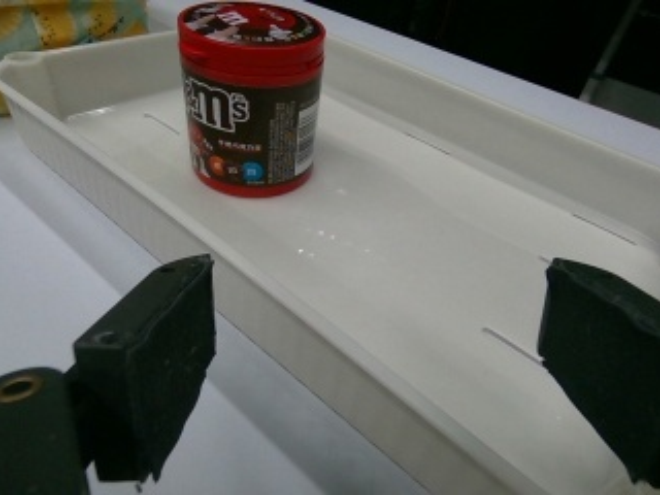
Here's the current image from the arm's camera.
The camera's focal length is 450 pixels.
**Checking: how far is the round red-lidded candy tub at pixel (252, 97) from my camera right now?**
Approx. 19.1 centimeters.

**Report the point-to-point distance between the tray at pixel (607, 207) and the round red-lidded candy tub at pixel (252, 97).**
Approx. 20.0 centimeters.

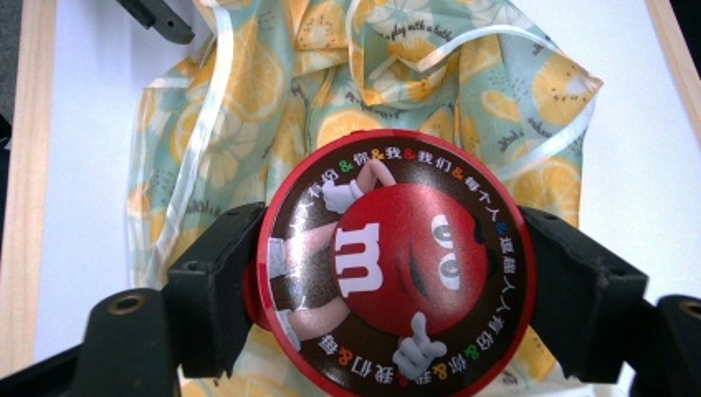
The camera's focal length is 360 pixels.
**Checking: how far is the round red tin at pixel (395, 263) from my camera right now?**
Approx. 8.0 centimeters.

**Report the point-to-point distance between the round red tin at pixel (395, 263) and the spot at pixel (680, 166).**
Approx. 36.6 centimeters.

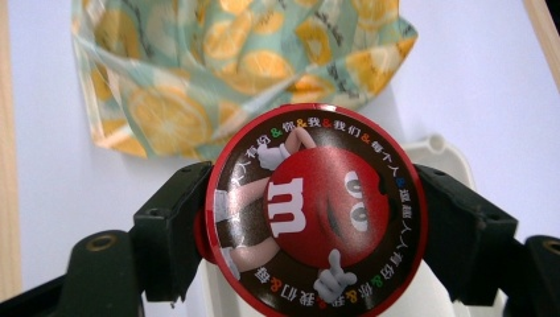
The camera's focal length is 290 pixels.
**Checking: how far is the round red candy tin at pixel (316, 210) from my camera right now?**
Approx. 7.9 centimeters.

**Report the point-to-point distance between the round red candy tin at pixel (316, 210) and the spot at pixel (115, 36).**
Approx. 16.2 centimeters.

